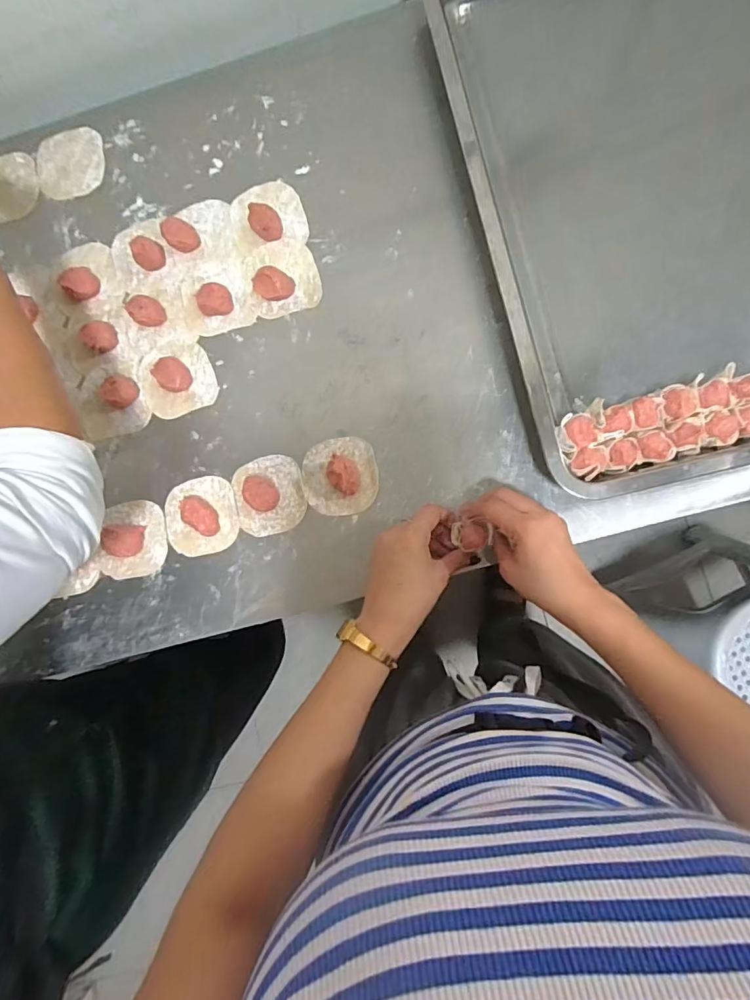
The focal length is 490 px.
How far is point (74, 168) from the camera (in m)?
0.554
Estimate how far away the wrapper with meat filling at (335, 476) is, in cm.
48.6
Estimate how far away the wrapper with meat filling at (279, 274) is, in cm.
51.0
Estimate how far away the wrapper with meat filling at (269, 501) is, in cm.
49.2
